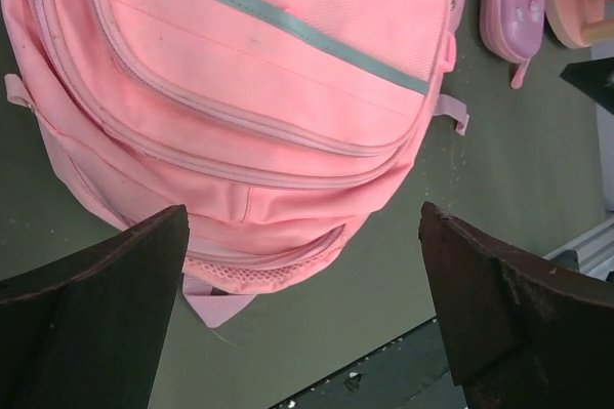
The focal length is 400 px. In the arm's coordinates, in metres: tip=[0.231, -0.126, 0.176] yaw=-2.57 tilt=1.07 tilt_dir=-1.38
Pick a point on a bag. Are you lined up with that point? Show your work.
Bag: pixel (243, 71)
Spot straight below the gripper: (205, 209)
Offset right in the image ≈ 0.003 m
Offset up in the image ≈ 0.071 m
Image right, in the arm's axes = (cos(yaw), sin(yaw)) = (cos(-2.57), sin(-2.57)) = (-0.841, -0.541)
Image up, in the arm's axes = (-sin(yaw), cos(yaw)) = (0.541, -0.841)
Move = offset right · image right + offset up · image up = 0.003 · (-0.841, -0.541) + 0.071 · (0.541, -0.841) = (0.036, -0.061) m
Target = tip + move = (0.231, -0.126) + (0.036, -0.061) = (0.267, -0.187) m
Length of the move = √(0.036² + (-0.061)²) = 0.071 m
Lined up (within 0.02 m)? 0.071 ≥ 0.02, so no
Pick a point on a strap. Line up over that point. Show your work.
Strap: pixel (450, 107)
Spot straight below the gripper: (205, 209)
Offset right in the image ≈ 0.286 m
Offset up in the image ≈ 0.104 m
Image right, in the arm's axes = (cos(yaw), sin(yaw)) = (cos(-2.57), sin(-2.57)) = (-0.841, -0.541)
Image up, in the arm's axes = (-sin(yaw), cos(yaw)) = (0.541, -0.841)
Move = offset right · image right + offset up · image up = 0.286 · (-0.841, -0.541) + 0.104 · (0.541, -0.841) = (-0.184, -0.242) m
Target = tip + move = (0.231, -0.126) + (-0.184, -0.242) = (0.047, -0.368) m
Length of the move = √((-0.184)² + (-0.242)²) = 0.304 m
Already lined up (within 0.02 m)? 0.304 ≥ 0.02, so no
